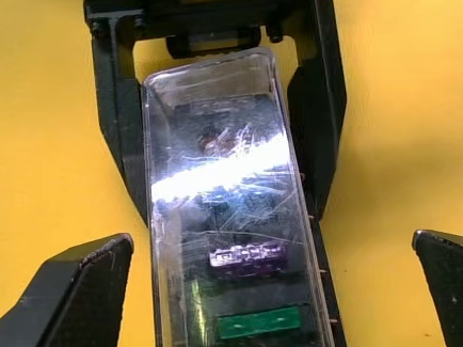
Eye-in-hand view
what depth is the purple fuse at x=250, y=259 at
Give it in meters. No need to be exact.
0.11 meters

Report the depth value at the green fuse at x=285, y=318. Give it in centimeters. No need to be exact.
11 centimeters

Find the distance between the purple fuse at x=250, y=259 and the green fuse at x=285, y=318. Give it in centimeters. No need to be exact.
2 centimeters

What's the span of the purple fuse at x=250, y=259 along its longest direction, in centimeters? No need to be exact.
2 centimeters

